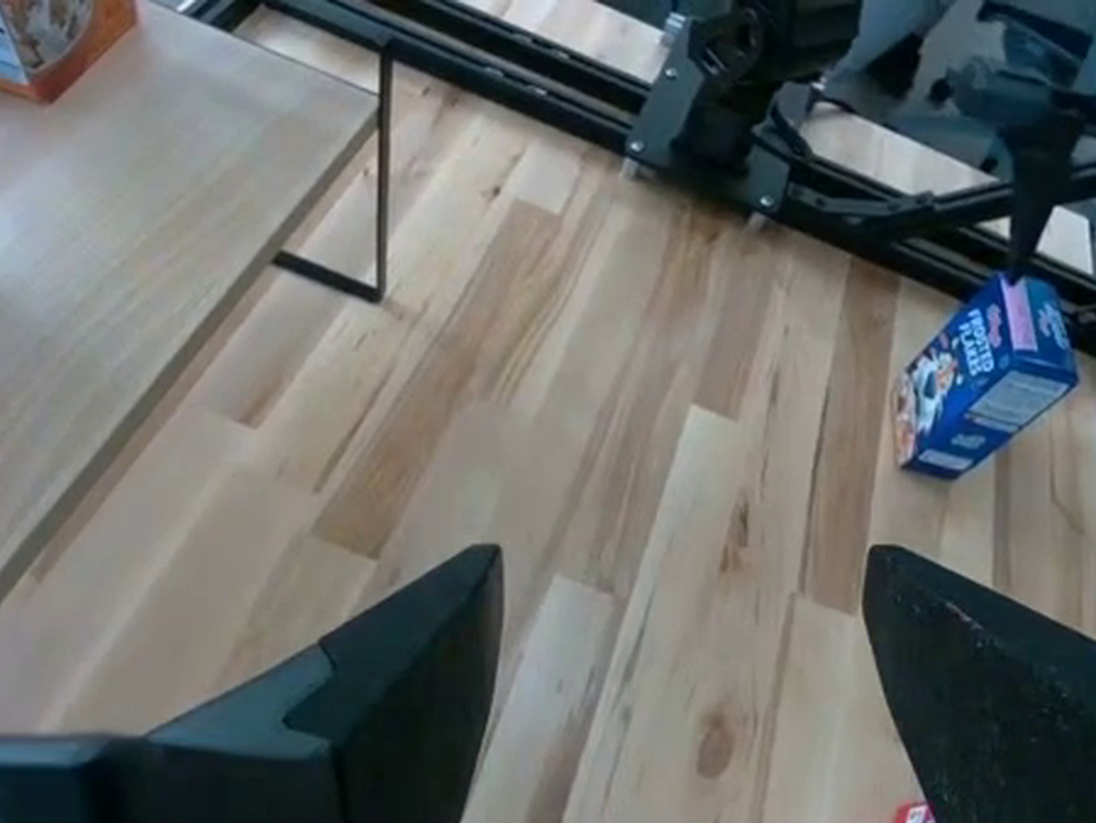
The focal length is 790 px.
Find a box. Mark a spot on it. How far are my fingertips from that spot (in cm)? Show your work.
Where the fingertips would meet: at (696, 584), depth ≈ 11.0 cm
Box: at (994, 369), depth ≈ 45.0 cm
Ahead = object depth - fingertip depth = 45.0 - 11.0 = 34.0 cm
Right of the fingertips ≈ 20.2 cm
Down from the fingertips ≈ -6.3 cm
Straight-line distance = √(ahead² + right² + down²) = √(34.0² + 20.2² + (-6.3)²) = 40.0 cm
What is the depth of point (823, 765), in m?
0.419
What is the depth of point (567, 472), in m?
0.467
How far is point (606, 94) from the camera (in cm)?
63.4
